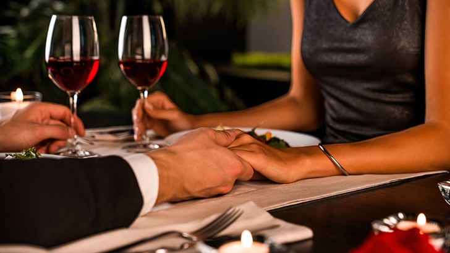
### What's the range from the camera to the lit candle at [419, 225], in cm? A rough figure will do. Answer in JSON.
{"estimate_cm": 95}

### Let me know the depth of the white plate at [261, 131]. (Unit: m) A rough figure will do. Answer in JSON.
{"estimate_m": 1.49}

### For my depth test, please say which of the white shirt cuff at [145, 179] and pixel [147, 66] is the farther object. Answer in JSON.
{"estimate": "pixel [147, 66]"}

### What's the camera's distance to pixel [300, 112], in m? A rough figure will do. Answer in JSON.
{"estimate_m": 1.79}

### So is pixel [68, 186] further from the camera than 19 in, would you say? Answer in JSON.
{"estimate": true}

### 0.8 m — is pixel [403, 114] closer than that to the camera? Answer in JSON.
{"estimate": false}

